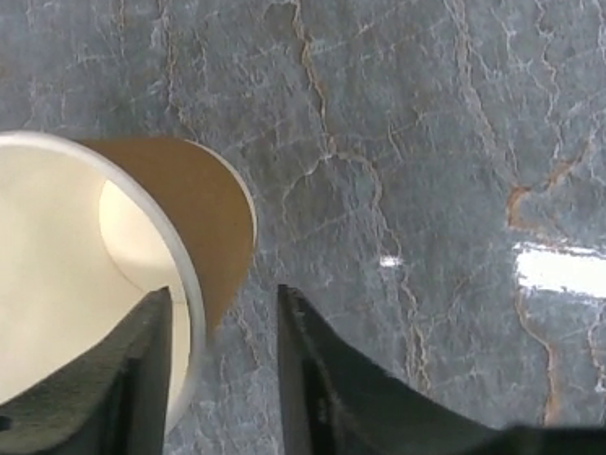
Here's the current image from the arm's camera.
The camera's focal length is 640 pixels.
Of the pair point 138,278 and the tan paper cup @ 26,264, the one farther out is point 138,278.
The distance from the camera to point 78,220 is twenty-one centimetres.
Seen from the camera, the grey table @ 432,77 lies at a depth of twenty-one centimetres.
